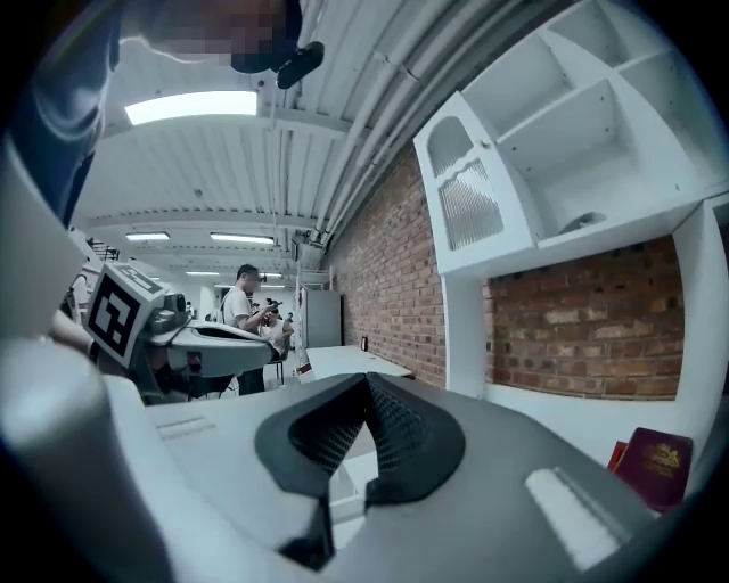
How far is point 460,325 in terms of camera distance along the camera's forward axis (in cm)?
53.4

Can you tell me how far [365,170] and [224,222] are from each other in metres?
2.591

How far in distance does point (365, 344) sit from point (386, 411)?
5.840ft

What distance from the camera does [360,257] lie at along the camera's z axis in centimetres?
198.2

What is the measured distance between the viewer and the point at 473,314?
0.570 m

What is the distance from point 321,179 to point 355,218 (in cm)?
70.8

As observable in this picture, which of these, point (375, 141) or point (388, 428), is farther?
point (375, 141)

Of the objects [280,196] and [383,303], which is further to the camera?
[280,196]

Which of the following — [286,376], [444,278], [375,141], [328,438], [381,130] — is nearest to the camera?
[328,438]

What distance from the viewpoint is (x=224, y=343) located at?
5.04 inches

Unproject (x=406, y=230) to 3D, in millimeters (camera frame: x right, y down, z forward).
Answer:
(281, -431, 1202)

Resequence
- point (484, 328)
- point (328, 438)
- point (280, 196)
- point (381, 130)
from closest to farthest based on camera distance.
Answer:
point (328, 438) → point (484, 328) → point (381, 130) → point (280, 196)

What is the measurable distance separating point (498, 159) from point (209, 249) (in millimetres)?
5502

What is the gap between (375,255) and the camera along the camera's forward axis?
164.8cm

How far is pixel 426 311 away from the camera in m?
1.004

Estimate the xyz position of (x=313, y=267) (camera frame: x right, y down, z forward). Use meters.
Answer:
(-1.434, -0.603, 4.453)

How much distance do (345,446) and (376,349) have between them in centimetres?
158.1

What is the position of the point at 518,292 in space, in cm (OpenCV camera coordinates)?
(57.4, 1.0, 53.0)

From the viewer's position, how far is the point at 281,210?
2.600 m

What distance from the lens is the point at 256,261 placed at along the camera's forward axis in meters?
4.085

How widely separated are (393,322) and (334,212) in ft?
5.473

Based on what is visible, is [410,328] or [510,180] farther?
[410,328]

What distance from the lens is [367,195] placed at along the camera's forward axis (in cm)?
187.2
